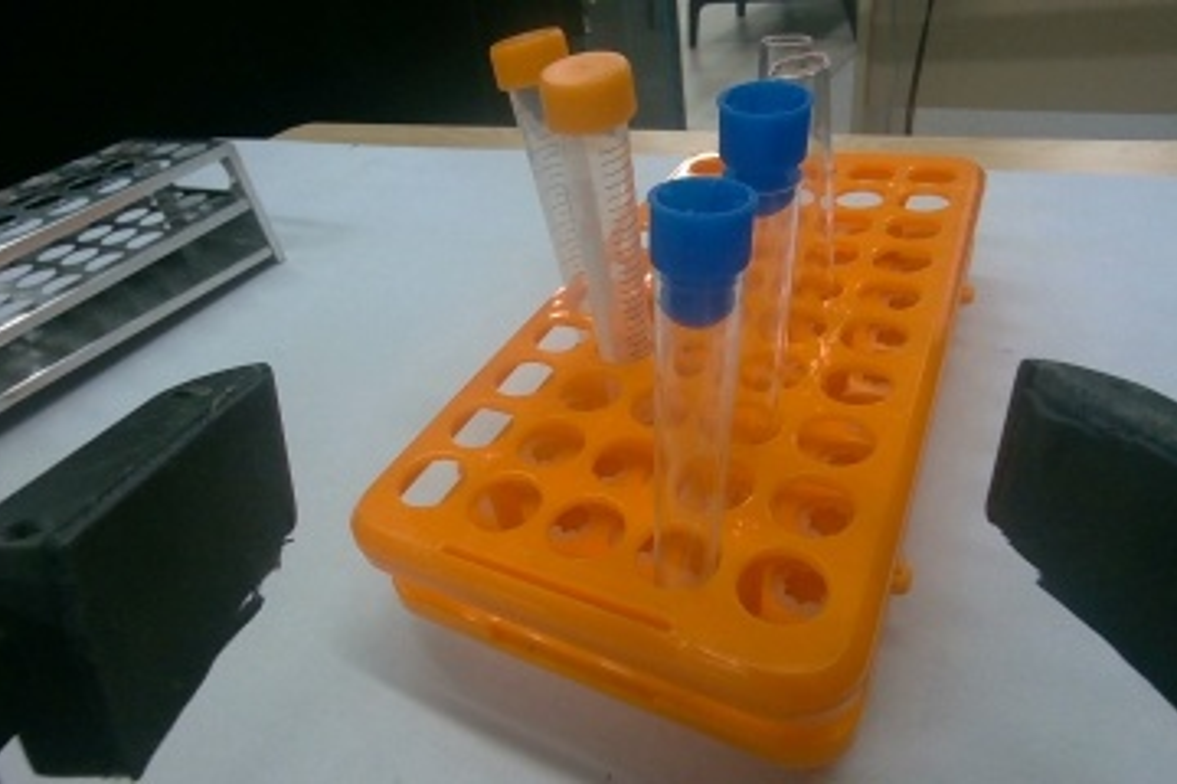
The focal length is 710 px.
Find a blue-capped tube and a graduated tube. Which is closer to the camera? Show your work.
Blue-capped tube: at (701, 204), depth ≈ 10.9 cm
Graduated tube: at (586, 80), depth ≈ 15.2 cm
Comparison: 10.9 < 15.2
Answer: blue-capped tube
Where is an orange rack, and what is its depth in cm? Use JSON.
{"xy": [505, 514], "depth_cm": 17.6}
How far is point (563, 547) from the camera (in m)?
0.16
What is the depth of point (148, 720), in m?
0.06
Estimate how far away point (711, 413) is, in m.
0.12
